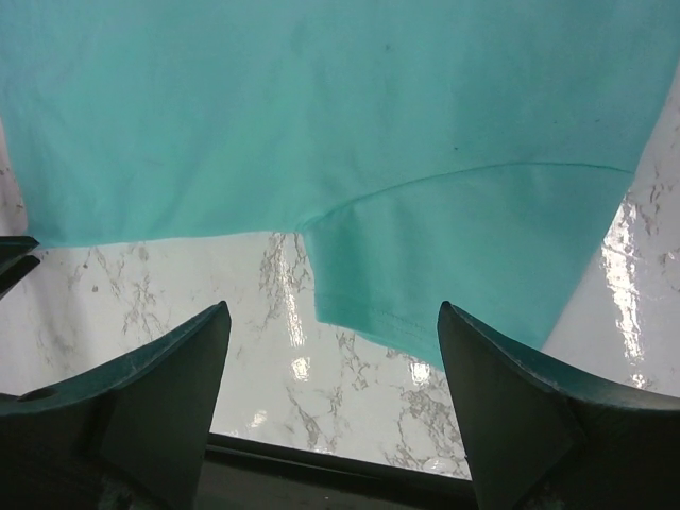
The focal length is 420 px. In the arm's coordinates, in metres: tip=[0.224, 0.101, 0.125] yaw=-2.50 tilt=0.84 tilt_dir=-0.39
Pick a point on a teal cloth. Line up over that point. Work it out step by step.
Teal cloth: at (447, 146)
Going straight down, the gripper lands at: (429, 261)
Error right in the picture ≈ 0.009 m
Error up in the picture ≈ 0.066 m
Picture right, in the arm's axes = (cos(yaw), sin(yaw)) = (cos(-2.50), sin(-2.50)) = (-0.801, -0.598)
Picture up, in the arm's axes = (-sin(yaw), cos(yaw)) = (0.598, -0.801)
Move = error right × picture right + error up × picture up = 0.009 × (-0.801, -0.598) + 0.066 × (0.598, -0.801) = (0.032, -0.058) m
Goal = tip + move = (0.224, 0.101) + (0.032, -0.058) = (0.256, 0.043) m
Distance to move = √(0.032² + (-0.058)²) = 0.066 m
Lined up to begin with (within 0.02 m)? 0.066 ≥ 0.02, so no
